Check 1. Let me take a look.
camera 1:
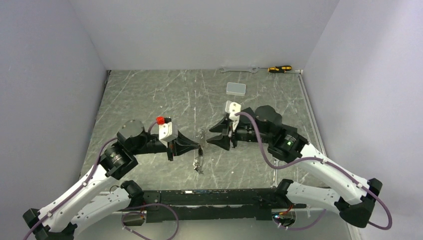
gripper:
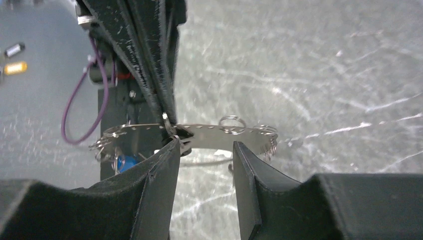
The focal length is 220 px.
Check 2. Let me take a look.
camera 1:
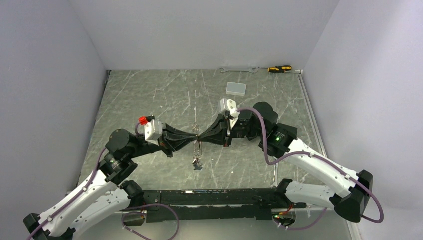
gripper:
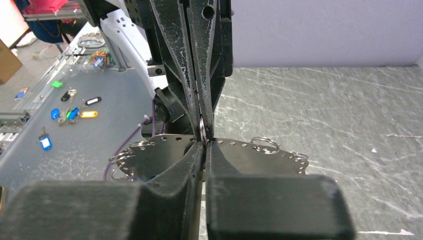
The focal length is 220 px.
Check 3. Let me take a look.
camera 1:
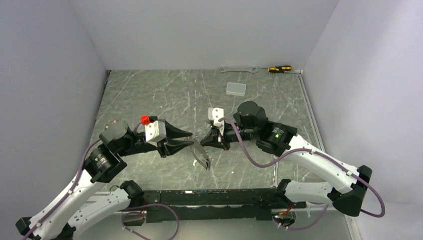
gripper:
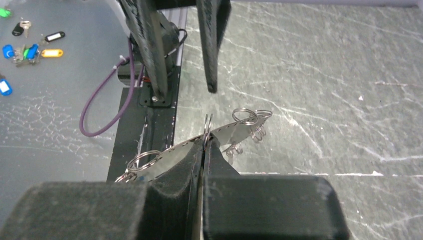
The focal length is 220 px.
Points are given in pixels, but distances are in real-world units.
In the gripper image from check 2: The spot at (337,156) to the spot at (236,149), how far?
0.459 metres.
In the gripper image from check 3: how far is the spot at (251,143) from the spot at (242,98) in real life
0.108 metres.
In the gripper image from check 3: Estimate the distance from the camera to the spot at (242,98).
0.501 metres.
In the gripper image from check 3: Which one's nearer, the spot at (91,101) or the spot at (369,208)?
The spot at (369,208).
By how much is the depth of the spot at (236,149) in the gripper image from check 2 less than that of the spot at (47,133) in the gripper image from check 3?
0.304 metres.
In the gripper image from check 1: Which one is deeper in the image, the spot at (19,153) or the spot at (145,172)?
The spot at (19,153).
